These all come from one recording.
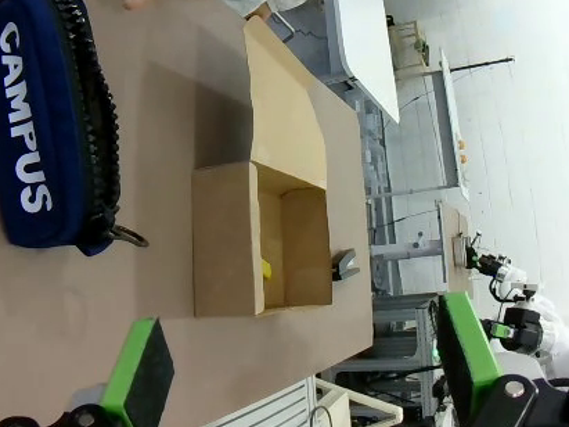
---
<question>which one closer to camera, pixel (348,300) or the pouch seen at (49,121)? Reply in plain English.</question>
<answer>The pouch seen at (49,121) is nearer.</answer>
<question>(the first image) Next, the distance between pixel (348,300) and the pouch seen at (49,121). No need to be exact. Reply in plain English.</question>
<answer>Somewhere around 84 centimeters.</answer>
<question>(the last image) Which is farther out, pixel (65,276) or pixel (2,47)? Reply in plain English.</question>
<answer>Pixel (65,276), by depth.</answer>
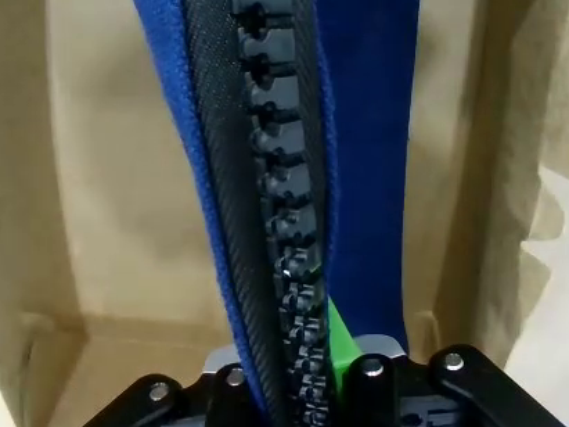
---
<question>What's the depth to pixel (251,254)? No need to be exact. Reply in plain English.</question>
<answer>Roughly 8 centimeters from the viewpoint.</answer>
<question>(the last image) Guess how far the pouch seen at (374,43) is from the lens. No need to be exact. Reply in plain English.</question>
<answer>I'd estimate 17 centimeters.</answer>
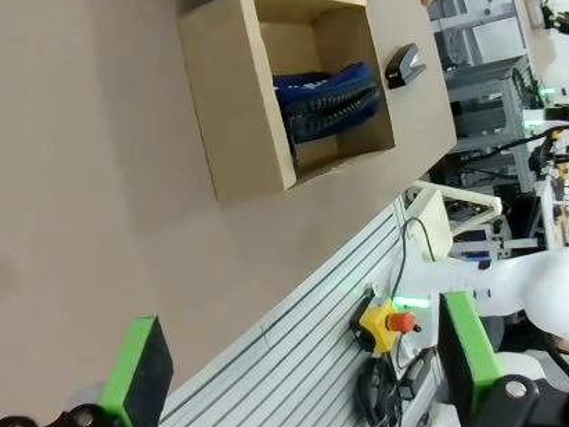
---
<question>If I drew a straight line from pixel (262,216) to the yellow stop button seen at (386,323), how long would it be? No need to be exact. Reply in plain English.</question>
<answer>Roughly 46 centimeters.</answer>
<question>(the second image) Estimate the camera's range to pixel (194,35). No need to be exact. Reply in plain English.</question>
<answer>The depth is 7 centimeters.</answer>
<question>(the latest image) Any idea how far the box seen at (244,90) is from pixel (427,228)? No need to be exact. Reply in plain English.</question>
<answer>They're about 97 centimeters apart.</answer>
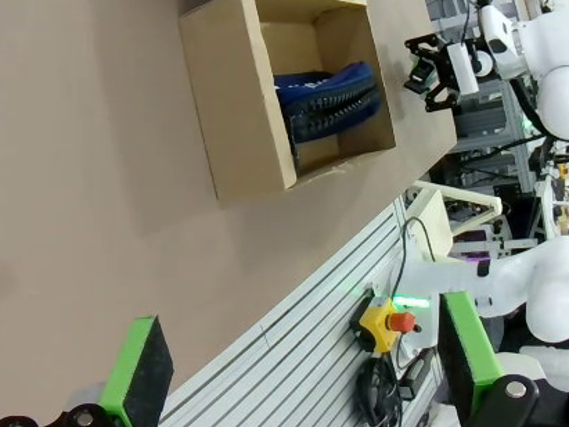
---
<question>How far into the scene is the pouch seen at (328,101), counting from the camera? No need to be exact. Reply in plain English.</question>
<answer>51 centimeters or so.</answer>
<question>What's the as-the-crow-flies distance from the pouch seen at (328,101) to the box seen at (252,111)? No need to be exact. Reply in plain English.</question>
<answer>Just about 10 centimeters.</answer>
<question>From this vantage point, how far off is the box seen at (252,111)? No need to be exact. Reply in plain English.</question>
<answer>44 centimeters.</answer>
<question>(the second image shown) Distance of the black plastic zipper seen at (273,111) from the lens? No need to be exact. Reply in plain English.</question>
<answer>Maybe 7 centimeters.</answer>
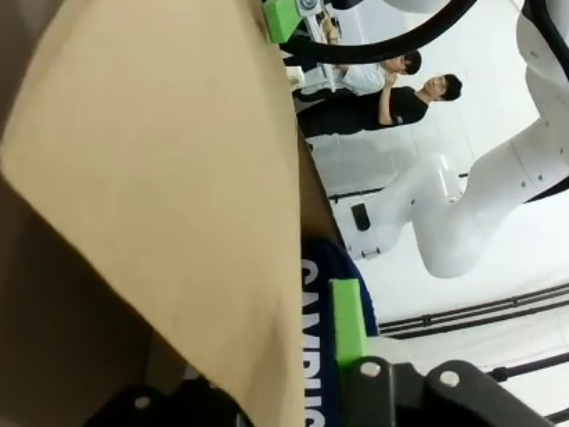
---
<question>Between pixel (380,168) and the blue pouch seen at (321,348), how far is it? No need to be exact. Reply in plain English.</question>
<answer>It's about 296 centimeters.</answer>
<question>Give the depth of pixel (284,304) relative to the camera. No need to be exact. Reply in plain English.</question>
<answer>Maybe 20 centimeters.</answer>
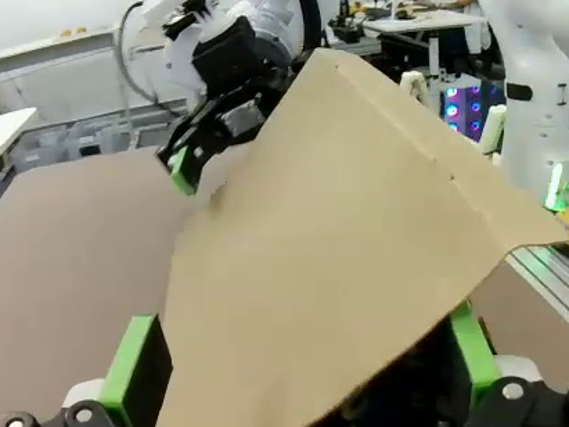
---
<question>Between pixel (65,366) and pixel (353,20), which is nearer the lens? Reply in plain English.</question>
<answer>Should be pixel (65,366).</answer>
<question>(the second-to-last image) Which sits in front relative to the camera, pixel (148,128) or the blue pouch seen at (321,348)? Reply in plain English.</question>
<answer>Pixel (148,128) is the nearer one.</answer>
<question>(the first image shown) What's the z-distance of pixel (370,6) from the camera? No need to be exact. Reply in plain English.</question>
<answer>Depth: 156 centimeters.</answer>
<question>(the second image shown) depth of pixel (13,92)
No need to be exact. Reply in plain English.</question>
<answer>Close to 17 centimeters.</answer>
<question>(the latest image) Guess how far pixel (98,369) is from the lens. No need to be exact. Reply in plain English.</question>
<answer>38 centimeters from the camera.</answer>
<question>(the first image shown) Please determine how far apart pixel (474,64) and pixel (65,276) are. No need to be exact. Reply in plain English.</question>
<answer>It's about 443 centimeters.</answer>
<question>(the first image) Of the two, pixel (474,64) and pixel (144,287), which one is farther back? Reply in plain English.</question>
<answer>Pixel (474,64) is the more distant one.</answer>
